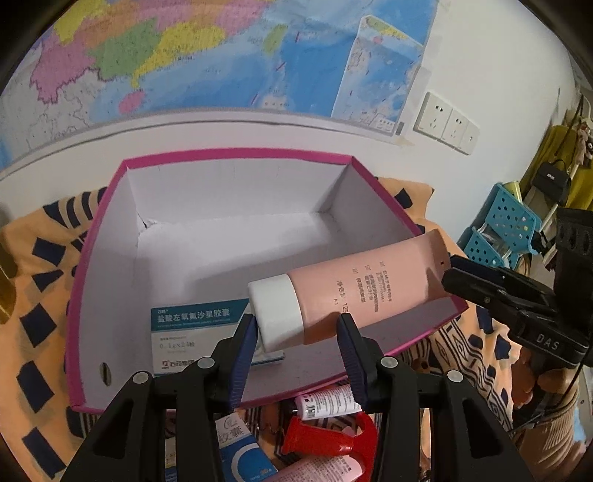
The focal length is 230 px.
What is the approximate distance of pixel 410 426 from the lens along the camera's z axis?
0.045 meters

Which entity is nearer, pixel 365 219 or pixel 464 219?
pixel 365 219

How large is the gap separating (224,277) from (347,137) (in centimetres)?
27.8

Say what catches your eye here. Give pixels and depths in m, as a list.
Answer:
- open pink box (237, 156): 0.233 m
- large pink tube (356, 293): 0.127 m
- small white tube (330, 402): 0.167 m
- blue carton (241, 449): 0.122 m
- white cap (276, 315): 0.114 m

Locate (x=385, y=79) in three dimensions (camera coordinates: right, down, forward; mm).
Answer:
(134, -278, 247)

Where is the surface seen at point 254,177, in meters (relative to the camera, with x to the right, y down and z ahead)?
(-0.053, -0.102, 0.263)

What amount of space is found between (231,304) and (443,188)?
57.8 centimetres

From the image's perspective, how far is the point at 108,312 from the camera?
13.2 centimetres

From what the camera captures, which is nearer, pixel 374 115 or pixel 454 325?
pixel 454 325

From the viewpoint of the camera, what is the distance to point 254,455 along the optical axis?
0.394 ft

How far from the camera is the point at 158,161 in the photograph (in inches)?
7.80

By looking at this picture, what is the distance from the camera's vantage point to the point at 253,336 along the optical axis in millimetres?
106

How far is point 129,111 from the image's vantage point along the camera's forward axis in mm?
174

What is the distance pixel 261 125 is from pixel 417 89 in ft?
0.913

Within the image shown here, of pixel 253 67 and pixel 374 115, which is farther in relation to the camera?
pixel 374 115

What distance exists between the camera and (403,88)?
26.3 centimetres

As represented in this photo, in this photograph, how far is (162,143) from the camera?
228 mm

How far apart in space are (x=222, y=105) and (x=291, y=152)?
0.110 metres
